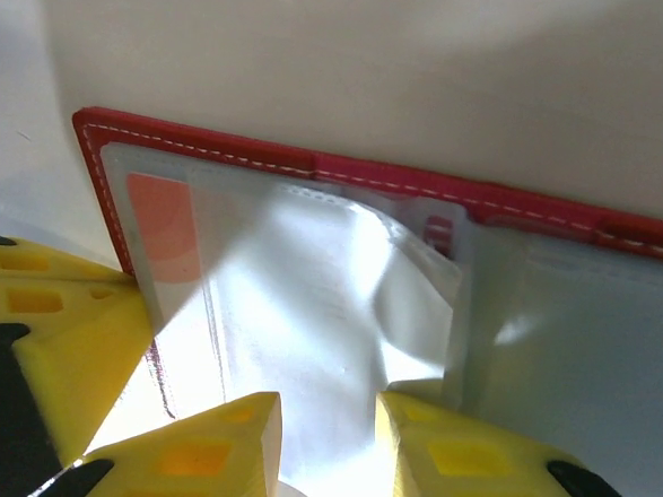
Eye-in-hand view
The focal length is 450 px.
**How much farther off is the surface at (313, 368) than the surface at (445, 494)?
A) 4.2 cm
B) 2.2 cm**
A

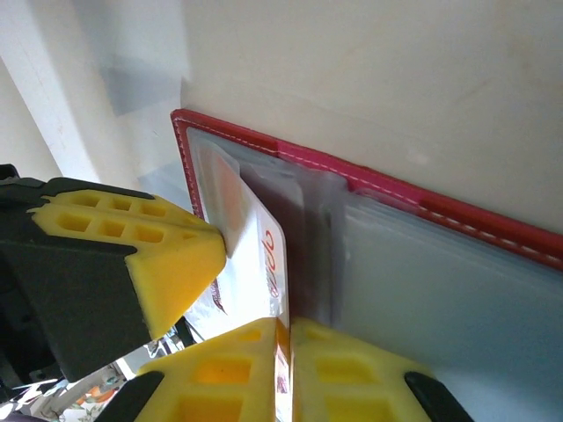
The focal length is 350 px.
**How much farther off is the surface at (390, 307) than the surface at (454, 35)?
A) 2.4 cm
B) 3.5 cm**
B

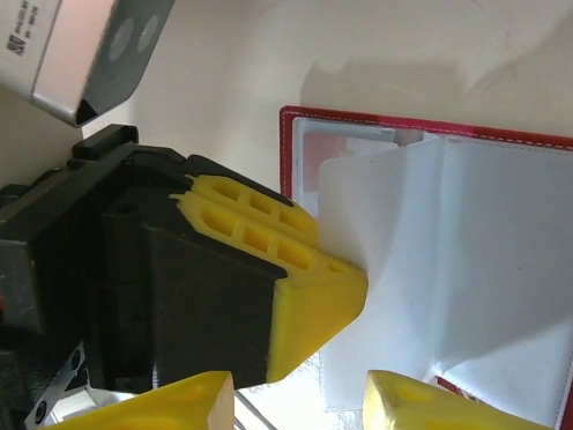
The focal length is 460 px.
**How much farther off is the surface at (372, 101) than the surface at (265, 294)?
A) 16.5 cm
B) 10.5 cm
C) 6.7 cm
D) 25.9 cm**
C

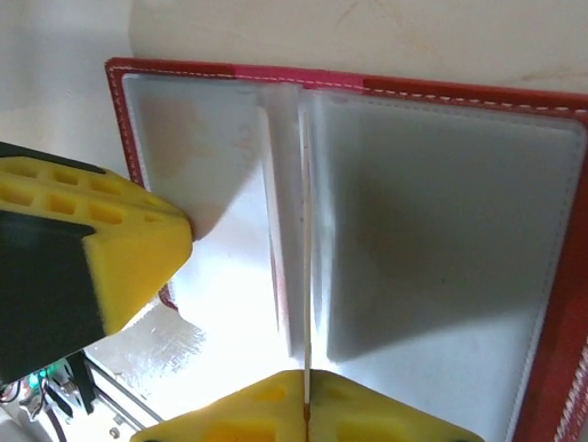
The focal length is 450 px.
**How much farther off is the surface at (254, 151) than the surface at (379, 395)?
A) 2.2 cm
B) 4.7 cm
C) 3.2 cm**
B

